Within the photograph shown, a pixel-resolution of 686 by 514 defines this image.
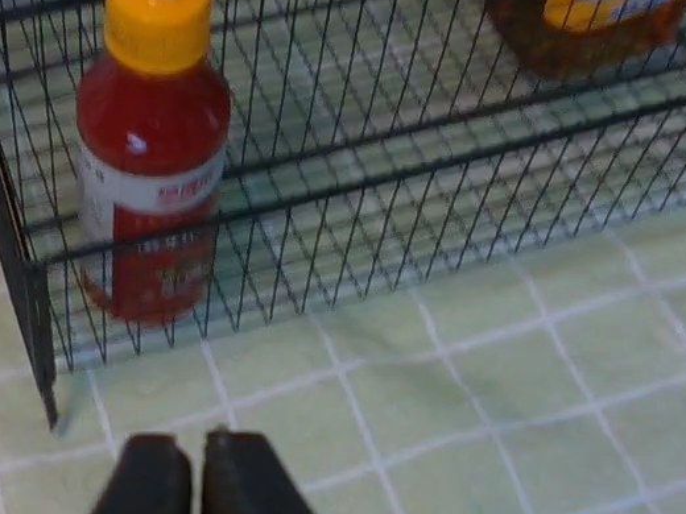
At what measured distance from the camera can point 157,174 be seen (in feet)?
1.231

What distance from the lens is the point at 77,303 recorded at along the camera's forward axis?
1.627ft

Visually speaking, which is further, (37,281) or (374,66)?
(374,66)

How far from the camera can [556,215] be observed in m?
0.555

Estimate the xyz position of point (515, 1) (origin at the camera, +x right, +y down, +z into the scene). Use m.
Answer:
(0.074, -0.111, 0.533)

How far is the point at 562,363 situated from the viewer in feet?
1.704

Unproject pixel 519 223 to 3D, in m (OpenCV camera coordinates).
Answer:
(0.079, -0.015, 0.556)

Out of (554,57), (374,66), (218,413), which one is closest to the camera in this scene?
(218,413)

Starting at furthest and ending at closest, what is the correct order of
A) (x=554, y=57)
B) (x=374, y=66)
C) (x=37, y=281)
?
(x=374, y=66)
(x=554, y=57)
(x=37, y=281)

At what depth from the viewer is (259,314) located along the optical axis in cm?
50.7

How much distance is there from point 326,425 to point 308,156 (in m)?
0.131

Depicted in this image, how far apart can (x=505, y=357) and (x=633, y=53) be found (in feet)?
0.527

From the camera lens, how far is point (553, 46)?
0.537m

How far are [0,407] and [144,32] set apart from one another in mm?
196

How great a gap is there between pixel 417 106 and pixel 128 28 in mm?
266

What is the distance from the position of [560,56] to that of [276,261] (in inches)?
6.13

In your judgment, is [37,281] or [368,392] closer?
[37,281]

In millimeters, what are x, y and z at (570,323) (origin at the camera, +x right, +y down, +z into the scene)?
(96, 28, 530)

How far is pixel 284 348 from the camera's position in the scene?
0.500m

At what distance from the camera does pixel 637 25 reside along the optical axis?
1.803 ft

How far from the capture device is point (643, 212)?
57.0cm

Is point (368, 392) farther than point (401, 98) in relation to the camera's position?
No

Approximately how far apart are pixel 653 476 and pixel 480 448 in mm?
68
